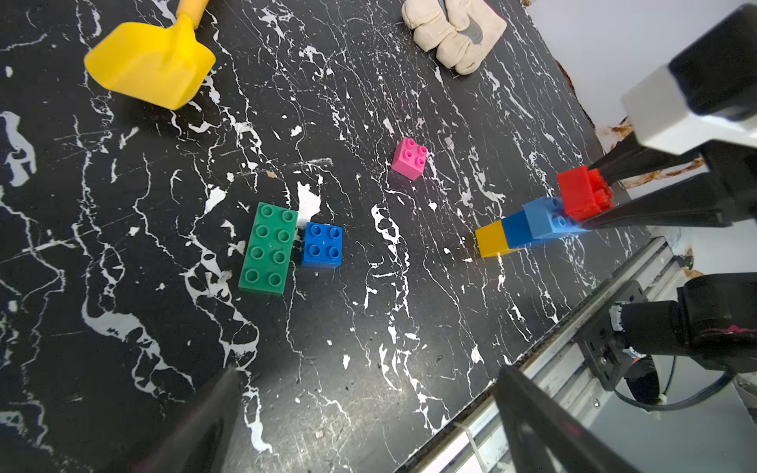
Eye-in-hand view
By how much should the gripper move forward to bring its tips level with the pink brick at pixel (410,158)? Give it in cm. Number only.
22.2
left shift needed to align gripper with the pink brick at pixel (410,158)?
no
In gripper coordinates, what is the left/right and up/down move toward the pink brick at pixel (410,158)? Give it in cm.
right 4.3 / up 2.6
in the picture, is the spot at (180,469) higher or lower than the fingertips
lower
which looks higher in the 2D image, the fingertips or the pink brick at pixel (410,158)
the pink brick at pixel (410,158)
